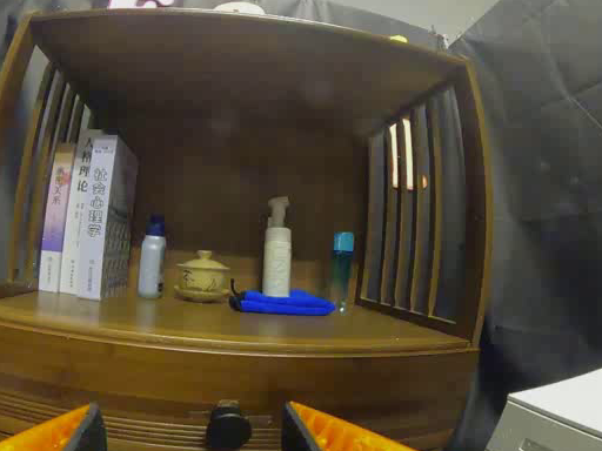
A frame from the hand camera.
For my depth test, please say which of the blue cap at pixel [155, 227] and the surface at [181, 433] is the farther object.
The blue cap at pixel [155, 227].
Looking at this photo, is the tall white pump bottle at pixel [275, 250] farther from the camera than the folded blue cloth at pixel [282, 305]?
Yes.
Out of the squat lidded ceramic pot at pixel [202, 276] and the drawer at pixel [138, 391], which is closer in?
The nearer one is the drawer.
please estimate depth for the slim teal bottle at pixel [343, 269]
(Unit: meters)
0.633 m or so.
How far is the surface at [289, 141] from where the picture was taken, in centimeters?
72.4 cm or so.
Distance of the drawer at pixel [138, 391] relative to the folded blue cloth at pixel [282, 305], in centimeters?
It's about 26.3 cm.
